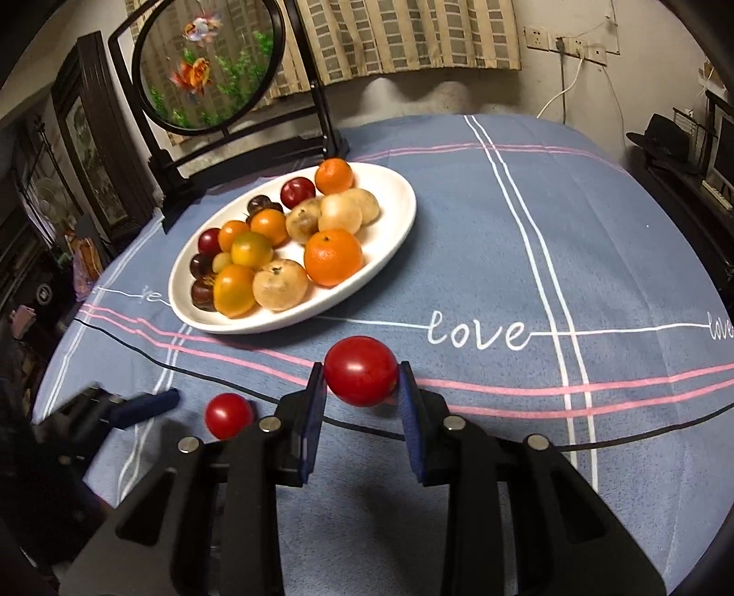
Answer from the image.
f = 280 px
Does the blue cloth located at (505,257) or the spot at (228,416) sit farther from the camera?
blue cloth located at (505,257)
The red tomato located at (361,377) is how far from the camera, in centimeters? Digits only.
10.2
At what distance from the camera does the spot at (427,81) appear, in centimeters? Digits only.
72.6
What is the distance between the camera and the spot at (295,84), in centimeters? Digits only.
68.5
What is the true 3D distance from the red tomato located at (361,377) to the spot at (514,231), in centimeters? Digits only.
18.3
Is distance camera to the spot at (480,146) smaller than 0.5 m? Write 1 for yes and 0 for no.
1
